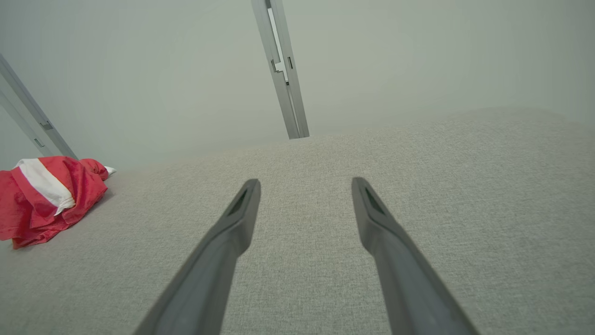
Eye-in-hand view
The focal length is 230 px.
Query: i need the depth for point x=375, y=212
Answer in millimetres. Tell me briefly.
Result: Estimated at 86 millimetres.
Query: What is the true 3D distance from point x=329, y=20 to point x=227, y=277, in millimetres? Tell me briefly.
Result: Around 708 millimetres, point to point.
Query: Looking at this photo, would you say point x=107, y=192 is nearer to the camera than point x=329, y=20?
Result: yep
Query: distance camera point x=464, y=267
Answer in millimetres. Tell me briefly.
Result: Approximately 188 millimetres.
Query: Looking at this photo, is point x=171, y=30 or point x=227, y=277 farther from where the picture was taken? Tell me briefly.
Result: Point x=171, y=30 is further.
Query: Depth reading at point x=327, y=317, in millimetres? Tell me briefly.
Result: Close to 182 millimetres.
Query: How far is it from point x=171, y=30 over to point x=327, y=317, in millimetres? Tell me briefly.
Result: Somewhere around 823 millimetres.
